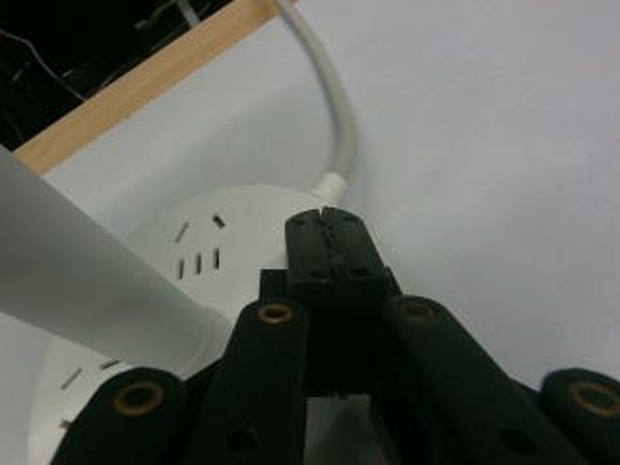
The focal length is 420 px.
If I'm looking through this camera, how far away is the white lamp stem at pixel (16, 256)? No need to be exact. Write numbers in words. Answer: six centimetres
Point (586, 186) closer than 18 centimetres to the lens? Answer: yes
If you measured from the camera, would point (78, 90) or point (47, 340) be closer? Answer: point (47, 340)
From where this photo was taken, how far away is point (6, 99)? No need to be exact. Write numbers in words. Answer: one hundred forty centimetres
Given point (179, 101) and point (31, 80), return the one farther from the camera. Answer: point (31, 80)
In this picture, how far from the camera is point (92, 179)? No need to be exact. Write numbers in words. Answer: twenty-two centimetres
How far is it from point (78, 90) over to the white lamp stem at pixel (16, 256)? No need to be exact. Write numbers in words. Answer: one hundred eighty-five centimetres
